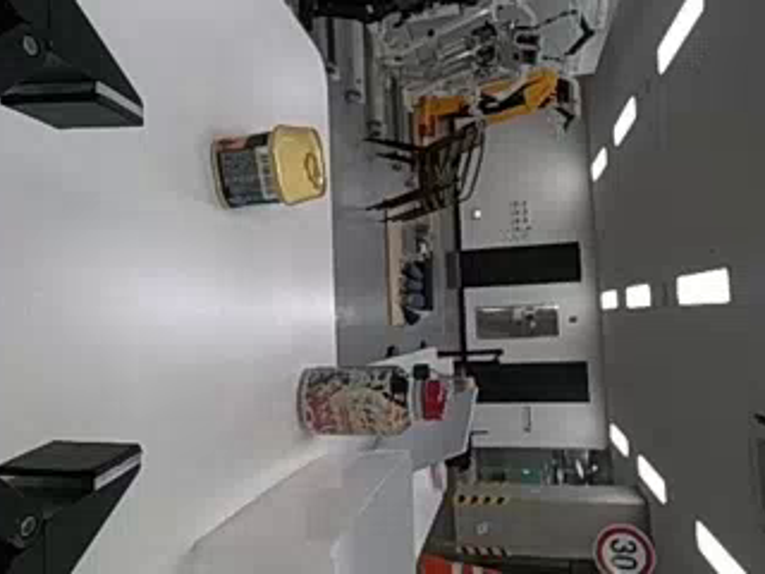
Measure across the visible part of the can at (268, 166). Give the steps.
Physical size ≈ 4.9 cm
Edges: (265, 131), (272, 203)
Apparent size = √((272 - 265)² + (203 - 131)²) = 72 px
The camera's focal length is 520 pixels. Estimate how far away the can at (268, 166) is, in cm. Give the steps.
Distance from the camera = focal length · physical size / apparent size = 520 · 4.9 / 72 = 35.4 cm
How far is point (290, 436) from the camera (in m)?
0.464
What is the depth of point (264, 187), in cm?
35.9
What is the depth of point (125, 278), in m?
0.274
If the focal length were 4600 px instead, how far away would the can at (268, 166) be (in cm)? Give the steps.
Distance from the camera = focal length · physical size / apparent size = 4600 · 4.9 / 72 = 313.1 cm
